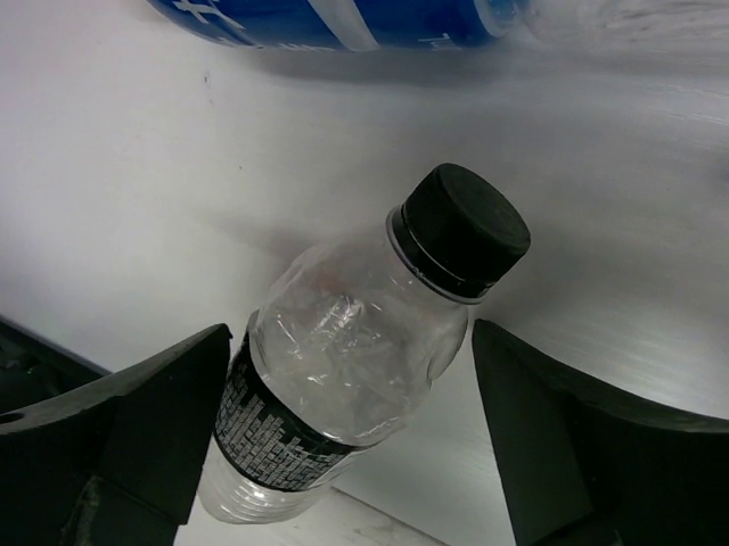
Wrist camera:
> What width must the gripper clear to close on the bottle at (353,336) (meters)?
0.054
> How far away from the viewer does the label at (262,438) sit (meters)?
0.136
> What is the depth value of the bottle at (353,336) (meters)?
0.117
